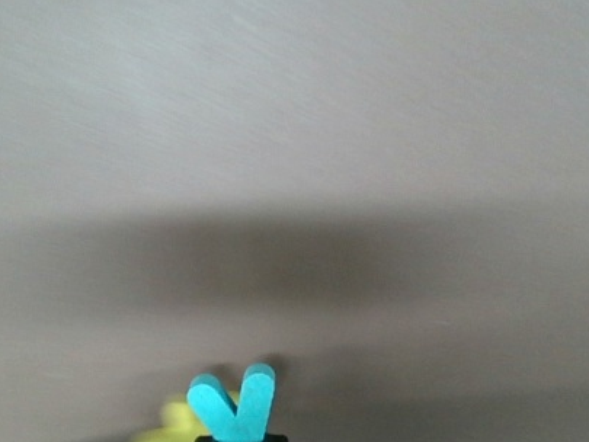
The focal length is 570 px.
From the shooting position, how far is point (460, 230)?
17.1 cm

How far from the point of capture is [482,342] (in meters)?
0.176

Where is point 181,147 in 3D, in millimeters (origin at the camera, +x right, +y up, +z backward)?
(-32, 21, -161)

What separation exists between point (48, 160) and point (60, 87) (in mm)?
20

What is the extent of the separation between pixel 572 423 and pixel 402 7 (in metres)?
0.141

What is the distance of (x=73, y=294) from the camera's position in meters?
0.163

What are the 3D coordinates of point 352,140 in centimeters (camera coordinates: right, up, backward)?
(1.7, 2.3, -16.5)

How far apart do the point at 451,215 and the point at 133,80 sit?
0.100 metres

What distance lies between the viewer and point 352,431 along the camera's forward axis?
17.5 cm

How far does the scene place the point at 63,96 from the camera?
157 mm

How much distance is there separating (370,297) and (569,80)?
0.086 meters

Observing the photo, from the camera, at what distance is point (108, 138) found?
159 millimetres

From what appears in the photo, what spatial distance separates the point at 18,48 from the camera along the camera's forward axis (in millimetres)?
154

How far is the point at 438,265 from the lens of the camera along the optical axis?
0.172 meters

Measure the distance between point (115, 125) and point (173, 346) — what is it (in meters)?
0.067

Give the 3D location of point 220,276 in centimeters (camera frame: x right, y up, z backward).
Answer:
(-2.2, -1.7, -16.6)

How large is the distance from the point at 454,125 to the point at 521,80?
2.3cm

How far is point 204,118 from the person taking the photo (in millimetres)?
161
